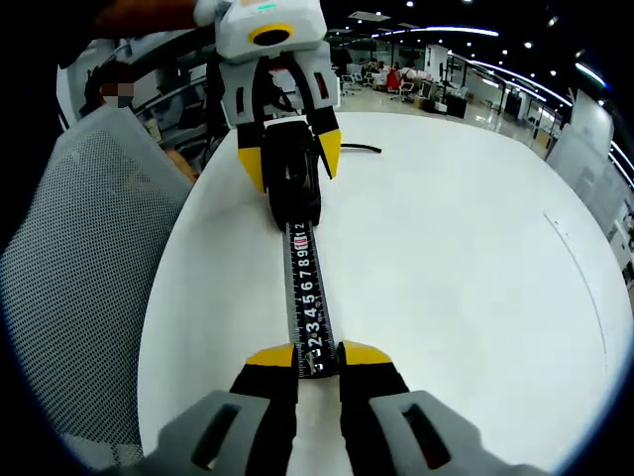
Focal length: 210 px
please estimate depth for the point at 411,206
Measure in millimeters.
Somewhere near 215 millimeters.
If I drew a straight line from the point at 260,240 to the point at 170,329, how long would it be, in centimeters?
Looks like 11.8 centimeters.
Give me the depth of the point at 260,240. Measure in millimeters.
Maybe 191 millimeters.
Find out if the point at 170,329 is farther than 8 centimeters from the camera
yes
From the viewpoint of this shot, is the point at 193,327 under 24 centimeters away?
yes
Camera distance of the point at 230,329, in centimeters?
Somewhere near 13.6 centimeters.
